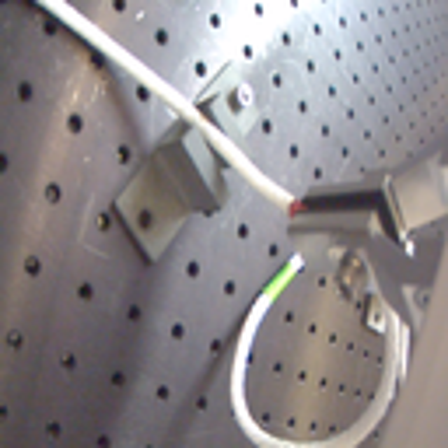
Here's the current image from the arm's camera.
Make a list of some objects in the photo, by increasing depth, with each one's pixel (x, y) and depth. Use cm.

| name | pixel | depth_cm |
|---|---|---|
| gray metal bracket | [180, 180] | 16.3 |
| gray metal bracket | [372, 306] | 27.2 |

